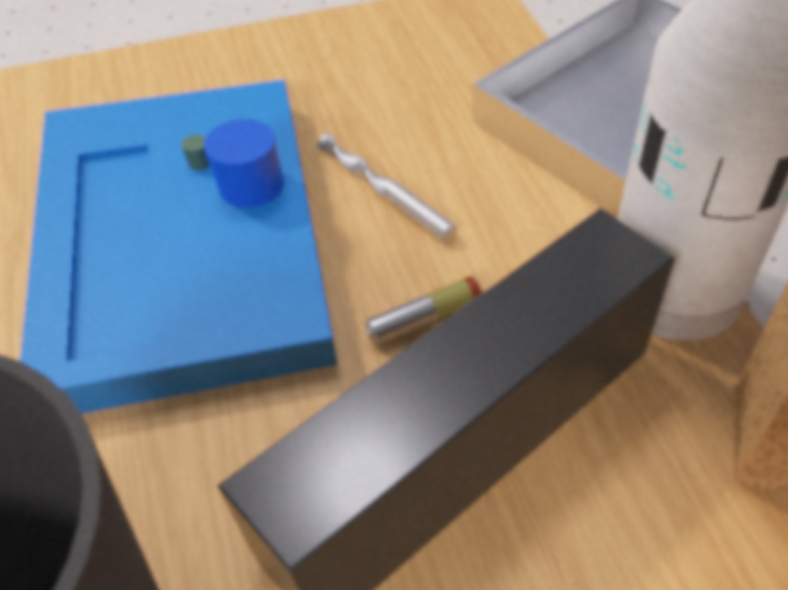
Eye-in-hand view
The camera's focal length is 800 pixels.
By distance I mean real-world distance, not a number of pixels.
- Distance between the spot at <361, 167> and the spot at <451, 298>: 84 mm
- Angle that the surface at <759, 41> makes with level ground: 64 degrees
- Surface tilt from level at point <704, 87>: 64 degrees
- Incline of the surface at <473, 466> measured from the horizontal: 90 degrees
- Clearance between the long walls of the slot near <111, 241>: 28 mm
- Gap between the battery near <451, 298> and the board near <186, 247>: 12 mm
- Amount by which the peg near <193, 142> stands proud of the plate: 10 mm
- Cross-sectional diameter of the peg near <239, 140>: 26 mm
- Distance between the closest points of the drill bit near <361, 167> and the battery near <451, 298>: 24 mm
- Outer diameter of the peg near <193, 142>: 10 mm
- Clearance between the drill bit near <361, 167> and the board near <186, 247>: 8 mm
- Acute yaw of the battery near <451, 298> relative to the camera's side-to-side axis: 26 degrees
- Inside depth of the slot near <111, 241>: 4 mm
